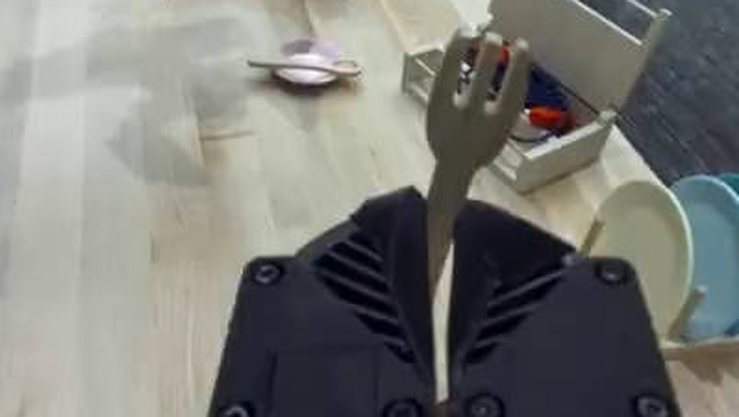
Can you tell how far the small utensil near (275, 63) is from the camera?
0.668 meters
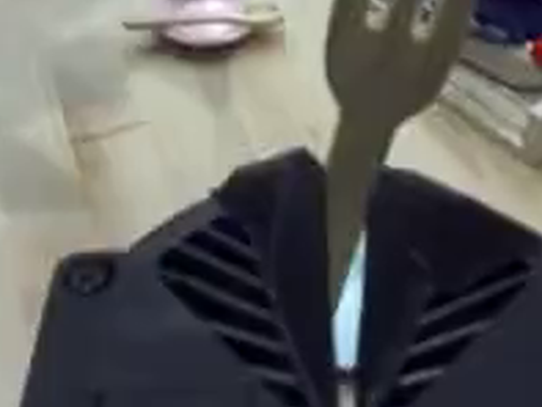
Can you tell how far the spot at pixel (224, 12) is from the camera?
0.701 meters
